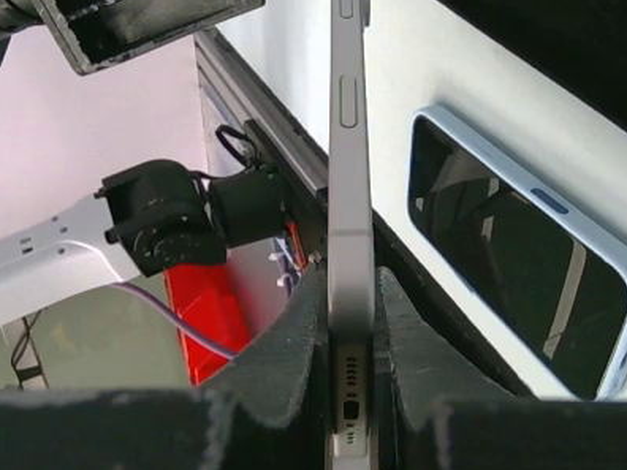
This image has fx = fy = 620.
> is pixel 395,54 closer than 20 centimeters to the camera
no
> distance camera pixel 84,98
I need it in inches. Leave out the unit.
29.9
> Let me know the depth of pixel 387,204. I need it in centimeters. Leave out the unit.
39.6
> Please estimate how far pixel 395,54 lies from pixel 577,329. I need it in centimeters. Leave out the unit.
18.0
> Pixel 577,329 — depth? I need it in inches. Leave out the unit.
9.3
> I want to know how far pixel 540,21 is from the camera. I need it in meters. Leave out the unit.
0.217
